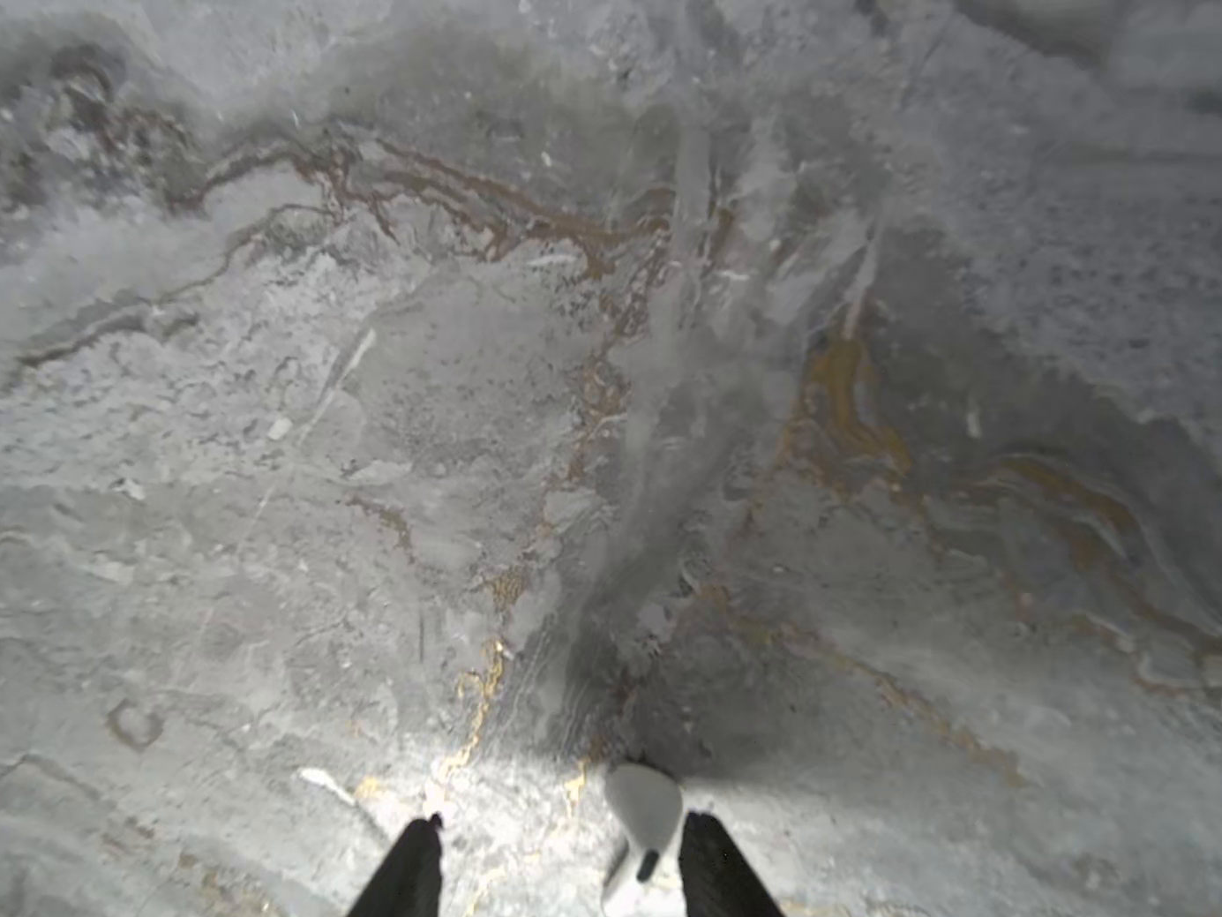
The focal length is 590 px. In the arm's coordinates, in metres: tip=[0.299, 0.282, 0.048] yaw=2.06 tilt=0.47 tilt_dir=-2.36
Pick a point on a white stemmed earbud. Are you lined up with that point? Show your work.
White stemmed earbud: at (642, 805)
Spot straight below the gripper: (580, 753)
Error right in the picture ≈ 0.014 m
Error up in the picture ≈ -0.006 m
Picture right, in the arm's axes = (cos(yaw), sin(yaw)) = (cos(2.06), sin(2.06)) = (-0.470, 0.883)
Picture up, in the arm's axes = (-sin(yaw), cos(yaw)) = (-0.883, -0.470)
Move = error right × picture right + error up × picture up = 0.014 × (-0.470, 0.883) + (-0.006) × (-0.883, -0.470) = (-0.001, 0.015) m
Target = tip + move = (0.299, 0.282) + (-0.001, 0.015) = (0.298, 0.297) m
Length of the move = √((-0.001)² + 0.015²) = 0.015 m
Lined up (within 0.02 m)? 0.015 < 0.02, so yes
